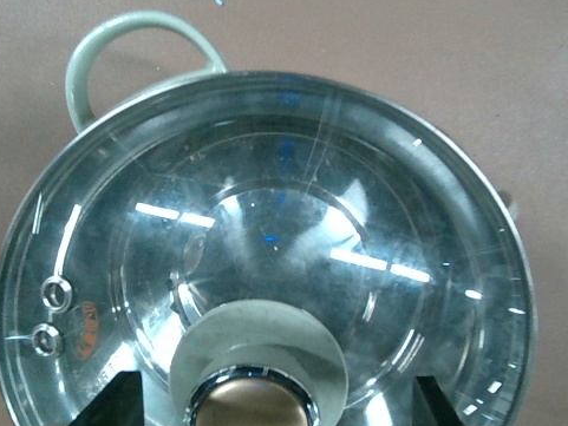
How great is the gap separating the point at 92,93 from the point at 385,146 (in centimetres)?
22.2

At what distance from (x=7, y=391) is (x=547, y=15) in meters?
0.38

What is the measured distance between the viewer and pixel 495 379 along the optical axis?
7.71 inches

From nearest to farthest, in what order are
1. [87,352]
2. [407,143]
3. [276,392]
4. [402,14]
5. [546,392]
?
[276,392]
[407,143]
[87,352]
[402,14]
[546,392]

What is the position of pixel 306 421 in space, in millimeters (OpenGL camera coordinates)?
(7, -66, -142)

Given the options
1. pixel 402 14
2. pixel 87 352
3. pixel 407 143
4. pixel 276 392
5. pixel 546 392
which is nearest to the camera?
pixel 276 392

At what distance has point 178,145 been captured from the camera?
20.6 cm

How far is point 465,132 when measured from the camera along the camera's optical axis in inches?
12.47

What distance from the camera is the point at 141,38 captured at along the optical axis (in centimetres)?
31.3

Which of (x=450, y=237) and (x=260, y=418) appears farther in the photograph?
(x=450, y=237)

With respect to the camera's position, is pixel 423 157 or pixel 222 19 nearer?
pixel 423 157

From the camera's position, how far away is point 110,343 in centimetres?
22.5

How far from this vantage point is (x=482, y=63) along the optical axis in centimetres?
30.9

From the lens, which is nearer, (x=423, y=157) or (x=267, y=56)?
(x=423, y=157)

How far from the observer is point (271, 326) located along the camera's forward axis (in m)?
0.16

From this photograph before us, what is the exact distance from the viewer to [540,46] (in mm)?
306

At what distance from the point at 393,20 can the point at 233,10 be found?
107 mm

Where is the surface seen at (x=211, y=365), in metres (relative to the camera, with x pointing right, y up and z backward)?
(-0.024, -0.051, -0.152)

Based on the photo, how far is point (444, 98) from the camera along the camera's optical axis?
0.31 m

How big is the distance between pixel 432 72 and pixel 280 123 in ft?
0.54

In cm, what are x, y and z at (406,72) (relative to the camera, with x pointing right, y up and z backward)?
(8.4, 9.6, -31.1)

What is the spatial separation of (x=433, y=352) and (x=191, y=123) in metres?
0.15

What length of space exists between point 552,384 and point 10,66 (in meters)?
0.46
